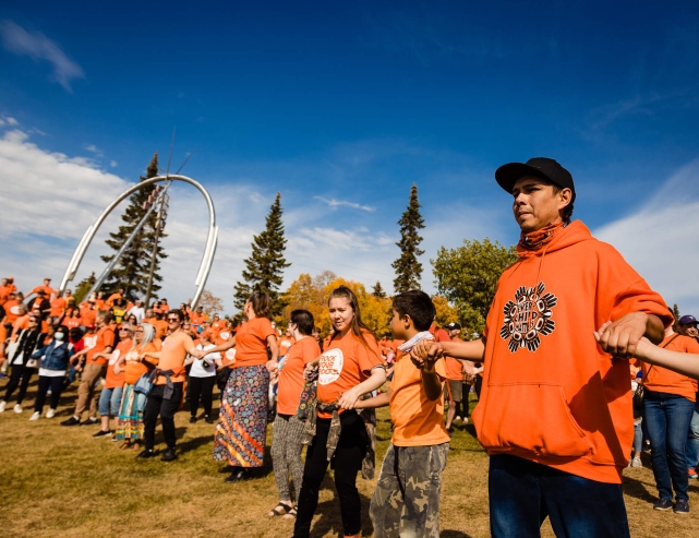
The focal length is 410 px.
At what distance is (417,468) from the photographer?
10.3 ft

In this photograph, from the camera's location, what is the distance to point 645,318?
1441mm

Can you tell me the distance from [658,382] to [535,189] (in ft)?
16.2

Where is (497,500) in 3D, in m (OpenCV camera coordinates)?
(0.68, 1.07, 1.89)

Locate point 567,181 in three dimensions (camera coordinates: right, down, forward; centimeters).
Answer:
(110, -44, 208)

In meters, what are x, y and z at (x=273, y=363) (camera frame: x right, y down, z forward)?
(-1.07, 1.33, 5.72)

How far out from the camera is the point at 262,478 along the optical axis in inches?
255

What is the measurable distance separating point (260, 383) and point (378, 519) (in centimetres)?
357

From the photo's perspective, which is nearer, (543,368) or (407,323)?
(543,368)

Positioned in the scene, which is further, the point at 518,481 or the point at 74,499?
the point at 74,499

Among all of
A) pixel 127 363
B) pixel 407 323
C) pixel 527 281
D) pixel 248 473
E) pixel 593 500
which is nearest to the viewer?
pixel 593 500

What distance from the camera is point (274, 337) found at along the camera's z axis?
6.29 meters

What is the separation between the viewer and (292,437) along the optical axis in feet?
16.7

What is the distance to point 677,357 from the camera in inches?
53.3

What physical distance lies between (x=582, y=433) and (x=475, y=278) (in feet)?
145

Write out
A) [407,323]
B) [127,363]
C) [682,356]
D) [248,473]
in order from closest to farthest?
[682,356] < [407,323] < [248,473] < [127,363]

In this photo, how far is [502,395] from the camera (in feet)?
6.24

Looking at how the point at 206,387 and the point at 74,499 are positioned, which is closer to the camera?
the point at 74,499

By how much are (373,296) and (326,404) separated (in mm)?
63001

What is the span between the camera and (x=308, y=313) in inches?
233

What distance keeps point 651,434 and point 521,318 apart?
16.9 ft

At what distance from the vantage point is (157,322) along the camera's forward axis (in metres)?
11.4

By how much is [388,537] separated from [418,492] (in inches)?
16.6
